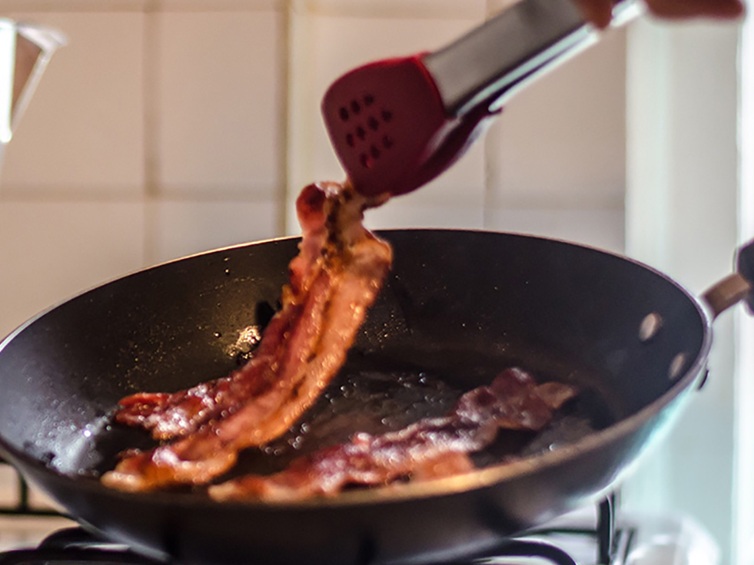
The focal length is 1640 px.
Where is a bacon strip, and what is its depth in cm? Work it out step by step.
Location: (411, 444)
Edges: (215, 498), (573, 391)
Size in the image = √((573 - 215)² + (498 - 391)²) = 374 px
Real size ≈ 12.9 cm
Distance from the camera = focal length · real size / size in the image = 1640 · 12.9 / 374 = 56.6 cm
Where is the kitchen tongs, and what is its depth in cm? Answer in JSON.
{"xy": [448, 93], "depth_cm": 57.7}
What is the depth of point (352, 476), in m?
0.543
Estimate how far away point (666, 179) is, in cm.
92.0
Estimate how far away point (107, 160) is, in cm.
89.5
